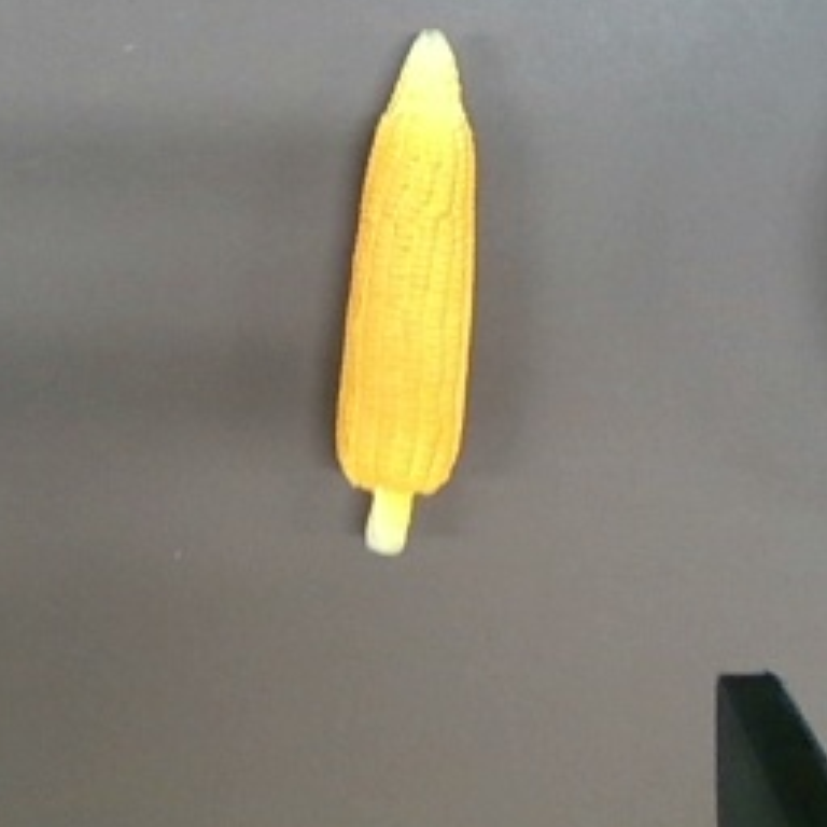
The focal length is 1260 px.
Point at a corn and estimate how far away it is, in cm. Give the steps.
Position in the image: (415, 237)
Edges: (389, 554), (432, 33)
Apparent span = √((432 - 389)² + (554 - 33)²) = 523 px
Physical span ≈ 21.1 cm
Distance = focal length · physical span / apparent span = 1260 · 21.1 / 523 = 50.8 cm
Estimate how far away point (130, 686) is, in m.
0.541
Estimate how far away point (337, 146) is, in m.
0.505
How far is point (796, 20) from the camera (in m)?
0.495
